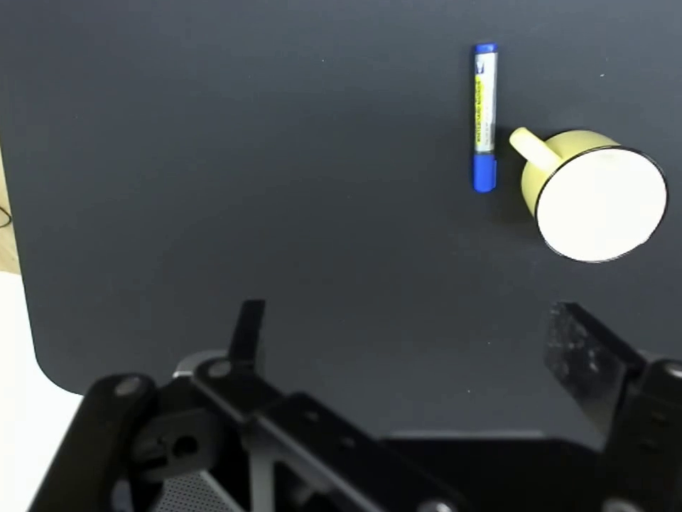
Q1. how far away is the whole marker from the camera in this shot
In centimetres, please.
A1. approx. 46.2 cm

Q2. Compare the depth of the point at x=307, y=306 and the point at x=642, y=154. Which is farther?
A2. the point at x=307, y=306

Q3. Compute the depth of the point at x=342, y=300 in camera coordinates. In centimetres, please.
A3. approx. 57.7 cm

